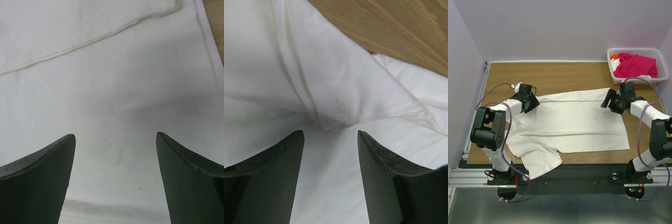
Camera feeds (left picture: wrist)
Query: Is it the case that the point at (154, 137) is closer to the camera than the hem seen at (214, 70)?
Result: no
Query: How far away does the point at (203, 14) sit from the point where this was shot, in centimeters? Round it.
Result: 13 centimeters
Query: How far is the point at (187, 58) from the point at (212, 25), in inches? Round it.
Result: 1 inch
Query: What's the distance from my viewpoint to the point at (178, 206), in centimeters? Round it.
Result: 9 centimeters
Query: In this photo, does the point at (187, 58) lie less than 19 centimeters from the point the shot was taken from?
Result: yes
